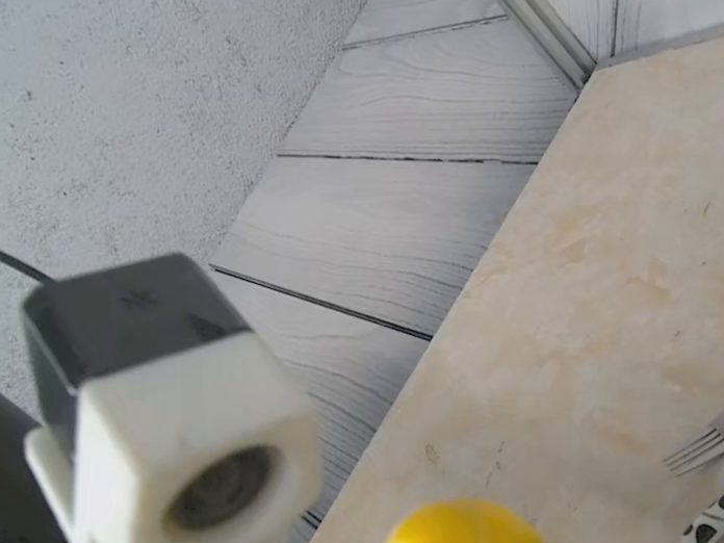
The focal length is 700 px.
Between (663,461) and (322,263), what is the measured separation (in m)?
0.43

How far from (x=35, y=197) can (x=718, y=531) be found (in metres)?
0.60

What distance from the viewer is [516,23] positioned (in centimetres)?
77.8

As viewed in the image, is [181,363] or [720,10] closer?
[181,363]

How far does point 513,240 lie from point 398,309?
0.15m

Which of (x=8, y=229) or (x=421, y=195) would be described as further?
(x=421, y=195)

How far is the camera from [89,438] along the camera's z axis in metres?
0.10

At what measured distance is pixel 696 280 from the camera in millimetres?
454

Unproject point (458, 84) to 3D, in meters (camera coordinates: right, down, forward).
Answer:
(0.111, -0.184, 0.777)

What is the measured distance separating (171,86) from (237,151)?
0.252ft

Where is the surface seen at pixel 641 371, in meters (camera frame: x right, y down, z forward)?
(0.191, 0.065, 0.448)

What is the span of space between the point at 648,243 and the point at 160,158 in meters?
0.45

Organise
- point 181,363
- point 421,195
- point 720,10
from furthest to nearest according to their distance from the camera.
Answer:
point 421,195
point 720,10
point 181,363

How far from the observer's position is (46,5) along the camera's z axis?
0.66m

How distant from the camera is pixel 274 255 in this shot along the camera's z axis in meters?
0.73

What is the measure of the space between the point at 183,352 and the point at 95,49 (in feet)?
2.08

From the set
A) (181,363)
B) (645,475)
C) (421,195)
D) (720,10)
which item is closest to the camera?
(181,363)

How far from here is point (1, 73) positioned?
65.3 cm

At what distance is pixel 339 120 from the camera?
74.7 centimetres

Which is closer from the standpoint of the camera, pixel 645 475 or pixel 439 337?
pixel 645 475

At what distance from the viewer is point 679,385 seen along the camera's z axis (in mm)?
415

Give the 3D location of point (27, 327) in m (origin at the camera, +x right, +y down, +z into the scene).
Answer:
(-0.047, 0.008, 0.108)

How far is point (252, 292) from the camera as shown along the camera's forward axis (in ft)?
2.38
